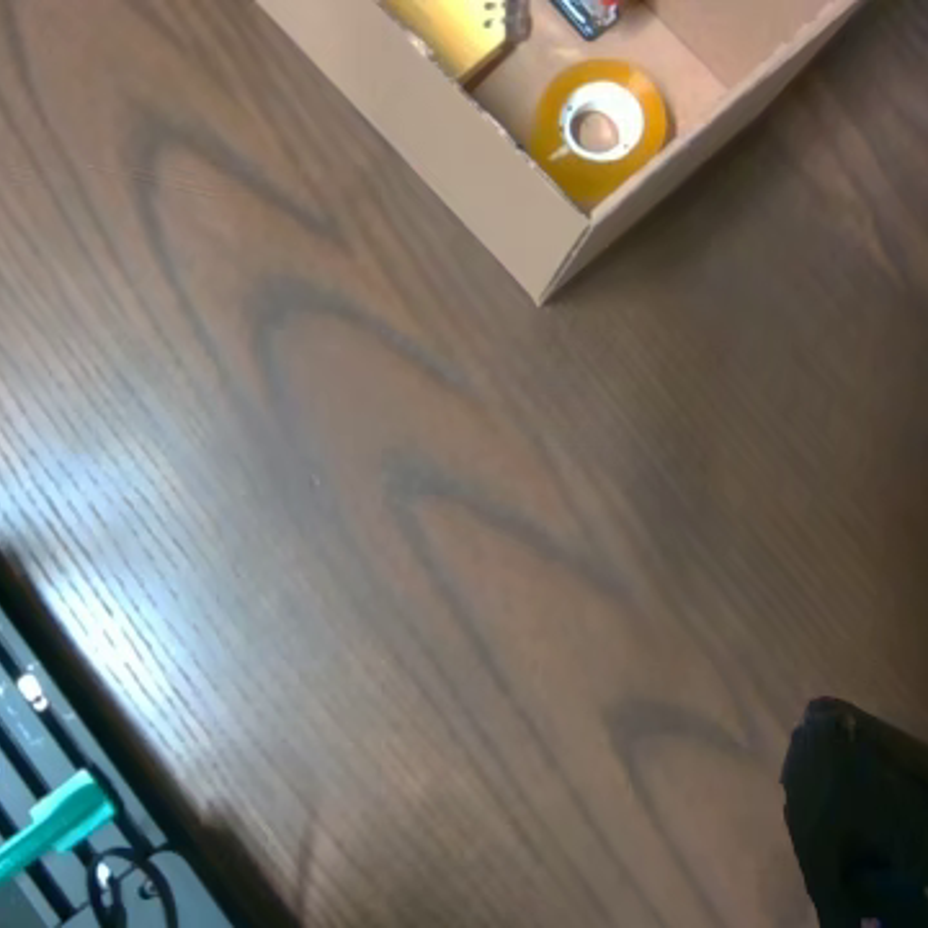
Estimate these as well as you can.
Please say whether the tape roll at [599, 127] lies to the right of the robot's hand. yes
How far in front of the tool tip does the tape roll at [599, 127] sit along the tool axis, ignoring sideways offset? about 12.4 inches
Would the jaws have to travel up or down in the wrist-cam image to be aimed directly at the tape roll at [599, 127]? up
